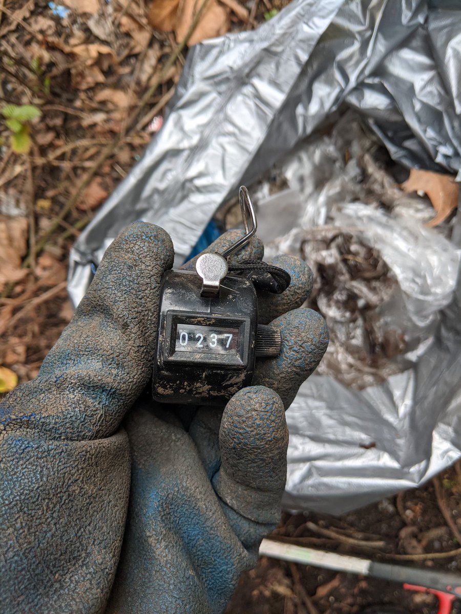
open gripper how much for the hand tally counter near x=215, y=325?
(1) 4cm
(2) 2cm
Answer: 1
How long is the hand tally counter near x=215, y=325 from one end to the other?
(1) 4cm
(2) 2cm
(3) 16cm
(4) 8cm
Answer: 4
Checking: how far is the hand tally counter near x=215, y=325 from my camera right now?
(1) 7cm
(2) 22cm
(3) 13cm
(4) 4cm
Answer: 2
